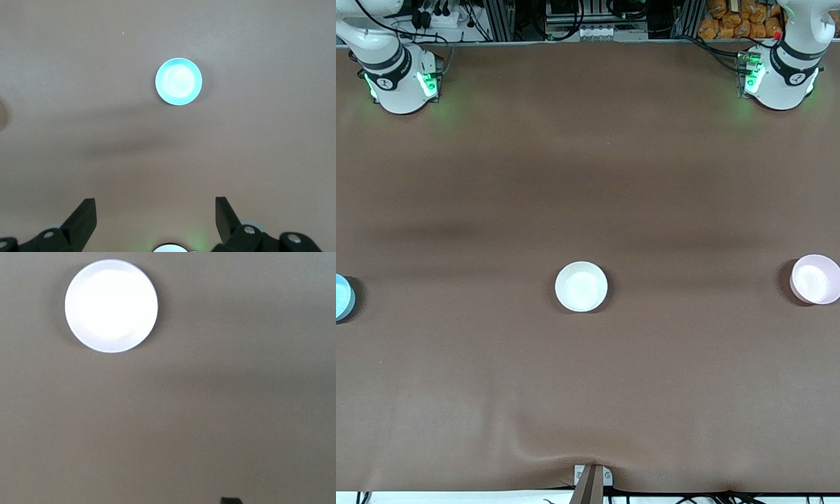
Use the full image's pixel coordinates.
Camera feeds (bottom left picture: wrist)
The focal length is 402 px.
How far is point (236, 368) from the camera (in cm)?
58.3
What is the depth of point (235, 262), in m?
0.54
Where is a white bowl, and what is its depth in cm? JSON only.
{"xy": [112, 306], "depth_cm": 55.7}
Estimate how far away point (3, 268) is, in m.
0.55
